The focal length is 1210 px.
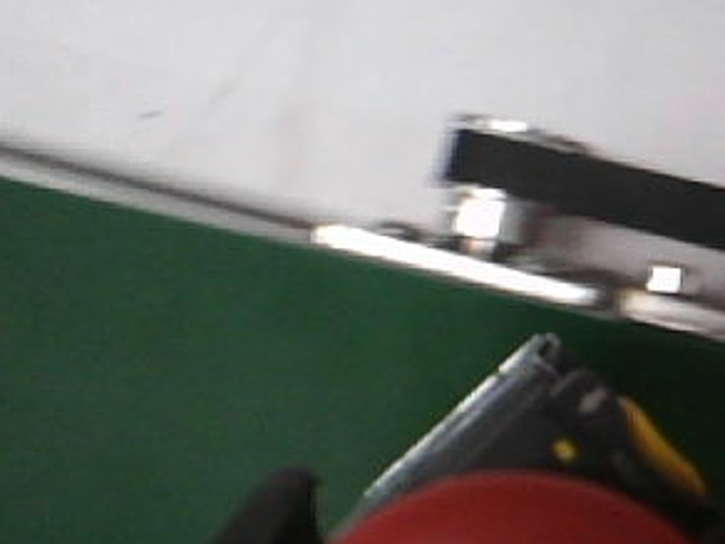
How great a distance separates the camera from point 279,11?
0.260 m

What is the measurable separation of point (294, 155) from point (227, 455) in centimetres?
8.5

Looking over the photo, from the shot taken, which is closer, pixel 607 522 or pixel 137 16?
pixel 607 522

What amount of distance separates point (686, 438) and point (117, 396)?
8.7 cm

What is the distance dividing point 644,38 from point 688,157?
0.026 metres

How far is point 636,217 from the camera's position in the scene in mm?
190

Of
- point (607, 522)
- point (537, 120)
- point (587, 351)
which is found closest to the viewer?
point (607, 522)

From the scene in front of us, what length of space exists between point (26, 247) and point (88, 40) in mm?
84

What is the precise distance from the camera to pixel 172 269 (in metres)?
0.193

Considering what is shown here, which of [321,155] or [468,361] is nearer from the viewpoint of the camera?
[468,361]

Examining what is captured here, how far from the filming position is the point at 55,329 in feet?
0.647

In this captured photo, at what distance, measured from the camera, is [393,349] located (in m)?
0.186

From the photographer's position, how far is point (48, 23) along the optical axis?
0.886ft

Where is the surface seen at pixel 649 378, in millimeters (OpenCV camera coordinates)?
(42, 16, 178)

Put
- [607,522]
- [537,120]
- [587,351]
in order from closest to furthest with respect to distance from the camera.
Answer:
[607,522]
[587,351]
[537,120]

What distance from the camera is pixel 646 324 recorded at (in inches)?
7.05

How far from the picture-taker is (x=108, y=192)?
196 millimetres

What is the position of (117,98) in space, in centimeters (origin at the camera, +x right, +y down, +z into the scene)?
(-5.1, -3.7, 26.7)

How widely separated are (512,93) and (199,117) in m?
0.066

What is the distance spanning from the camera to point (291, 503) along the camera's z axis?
10.5cm

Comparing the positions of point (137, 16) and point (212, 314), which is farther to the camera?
point (137, 16)

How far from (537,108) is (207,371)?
96 millimetres

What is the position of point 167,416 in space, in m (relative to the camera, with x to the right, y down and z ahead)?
(-0.029, 0.022, 0.194)
